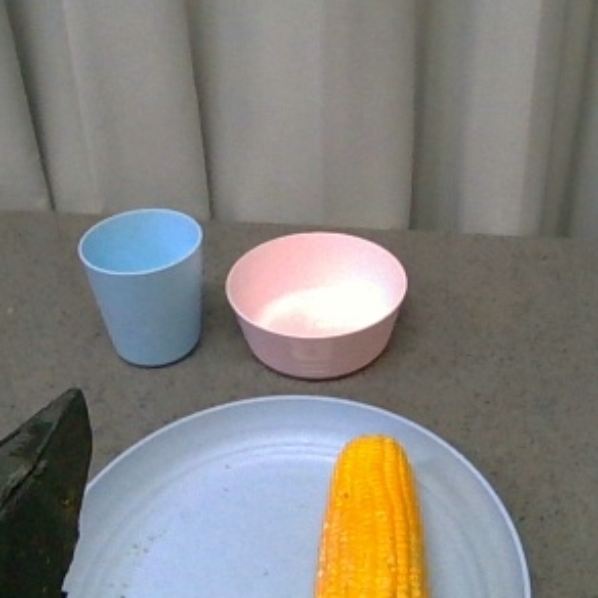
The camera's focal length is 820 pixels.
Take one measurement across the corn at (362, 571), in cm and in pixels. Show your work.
Real size ≈ 4.6 cm
Edge pixels: (318, 571), (424, 571)
Apparent size = 424 - 318 = 106 px
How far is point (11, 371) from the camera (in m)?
0.537
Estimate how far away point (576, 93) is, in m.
0.659
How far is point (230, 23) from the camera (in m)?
0.621
